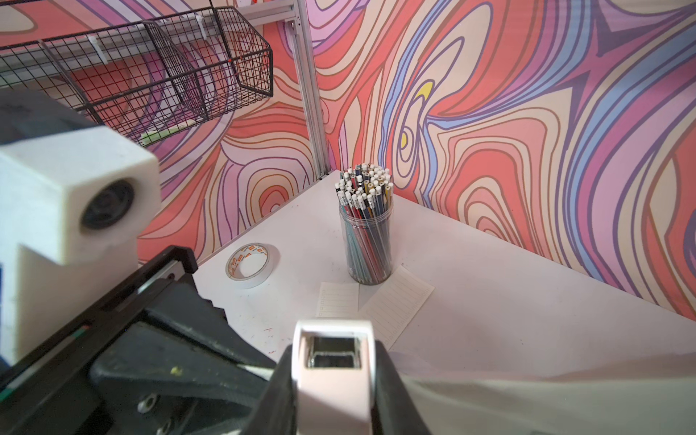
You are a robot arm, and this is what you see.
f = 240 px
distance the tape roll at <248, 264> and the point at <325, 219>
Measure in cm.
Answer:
I'd say 19.4 cm.
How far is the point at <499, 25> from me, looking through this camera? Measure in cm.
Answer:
Approximately 34.4 cm.
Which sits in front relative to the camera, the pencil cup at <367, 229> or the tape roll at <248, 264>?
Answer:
That's the pencil cup.
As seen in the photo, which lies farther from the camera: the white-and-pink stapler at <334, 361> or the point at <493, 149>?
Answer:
The point at <493, 149> is deeper.
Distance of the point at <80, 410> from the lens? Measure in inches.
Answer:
It's roughly 3.7 in from the lens.
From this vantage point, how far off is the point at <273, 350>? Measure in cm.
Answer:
Maybe 38.1 cm.
